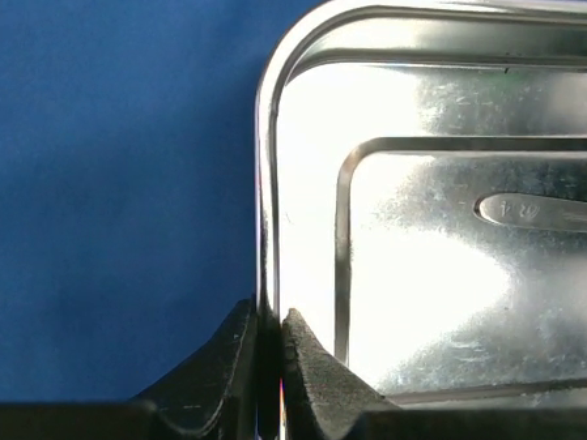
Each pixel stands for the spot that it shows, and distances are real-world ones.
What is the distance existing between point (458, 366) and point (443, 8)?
121 mm

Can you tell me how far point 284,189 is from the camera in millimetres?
168

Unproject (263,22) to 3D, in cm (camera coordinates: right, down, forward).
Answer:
(-0.9, -6.0, 16.1)

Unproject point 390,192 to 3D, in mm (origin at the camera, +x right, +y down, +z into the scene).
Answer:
(33, -9, 176)

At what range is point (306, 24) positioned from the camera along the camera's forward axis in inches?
5.13

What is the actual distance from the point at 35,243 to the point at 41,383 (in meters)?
0.047

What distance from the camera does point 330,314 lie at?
176 mm

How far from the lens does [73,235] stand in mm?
160

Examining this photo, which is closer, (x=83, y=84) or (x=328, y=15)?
(x=328, y=15)

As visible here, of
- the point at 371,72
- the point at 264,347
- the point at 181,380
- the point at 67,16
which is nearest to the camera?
the point at 181,380

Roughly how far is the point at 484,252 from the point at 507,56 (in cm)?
6.7

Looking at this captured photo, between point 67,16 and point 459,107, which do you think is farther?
point 459,107

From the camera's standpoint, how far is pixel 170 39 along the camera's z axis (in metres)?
0.157

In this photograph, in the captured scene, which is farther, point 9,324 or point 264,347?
point 9,324

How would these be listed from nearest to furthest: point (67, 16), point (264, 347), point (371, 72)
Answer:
point (264, 347) < point (67, 16) < point (371, 72)

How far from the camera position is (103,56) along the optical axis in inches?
6.06

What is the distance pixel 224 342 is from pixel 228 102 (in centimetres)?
8.3

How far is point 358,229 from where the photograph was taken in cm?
17.5

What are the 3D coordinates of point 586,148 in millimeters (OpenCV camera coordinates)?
(104, -25, 186)

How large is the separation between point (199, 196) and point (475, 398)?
0.126 m

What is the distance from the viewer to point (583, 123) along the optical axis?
0.185 metres

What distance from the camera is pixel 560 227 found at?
18.7 centimetres

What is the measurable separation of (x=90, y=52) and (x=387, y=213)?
0.350 ft
